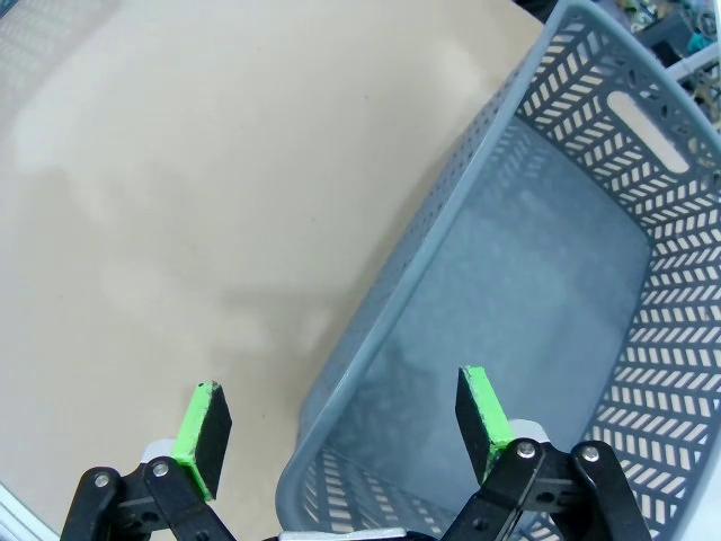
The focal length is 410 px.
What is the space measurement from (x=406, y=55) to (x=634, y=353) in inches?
11.59

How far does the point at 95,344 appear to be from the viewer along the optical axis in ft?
0.72

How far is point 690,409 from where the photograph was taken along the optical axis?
19.2cm

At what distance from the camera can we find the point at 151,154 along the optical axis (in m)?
0.24

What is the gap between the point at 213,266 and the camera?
9.48 inches

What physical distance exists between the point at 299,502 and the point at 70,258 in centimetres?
21.7

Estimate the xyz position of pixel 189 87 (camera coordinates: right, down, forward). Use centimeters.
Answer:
(-12.0, -13.6, 25.0)

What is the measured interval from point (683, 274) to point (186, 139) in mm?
387

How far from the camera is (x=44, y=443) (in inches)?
8.00

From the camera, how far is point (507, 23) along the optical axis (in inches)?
12.21

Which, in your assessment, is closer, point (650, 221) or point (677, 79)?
point (650, 221)

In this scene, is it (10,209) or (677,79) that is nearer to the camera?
(10,209)

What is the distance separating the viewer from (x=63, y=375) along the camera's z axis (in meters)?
0.21

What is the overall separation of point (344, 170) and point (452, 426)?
0.18 m

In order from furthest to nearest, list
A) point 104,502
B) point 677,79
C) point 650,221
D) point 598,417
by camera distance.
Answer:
point 677,79 > point 650,221 > point 598,417 > point 104,502

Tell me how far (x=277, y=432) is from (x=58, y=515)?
0.18 metres

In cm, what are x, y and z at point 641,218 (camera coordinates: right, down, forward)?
(24.5, -5.4, 29.5)

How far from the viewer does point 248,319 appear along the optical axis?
9.50 inches

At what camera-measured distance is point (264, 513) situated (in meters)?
0.23

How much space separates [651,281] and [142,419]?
40.3cm

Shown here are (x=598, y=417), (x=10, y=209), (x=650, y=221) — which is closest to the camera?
(x=10, y=209)

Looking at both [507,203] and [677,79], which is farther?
[677,79]

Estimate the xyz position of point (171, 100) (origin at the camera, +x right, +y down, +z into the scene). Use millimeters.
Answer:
(-132, -125, 246)
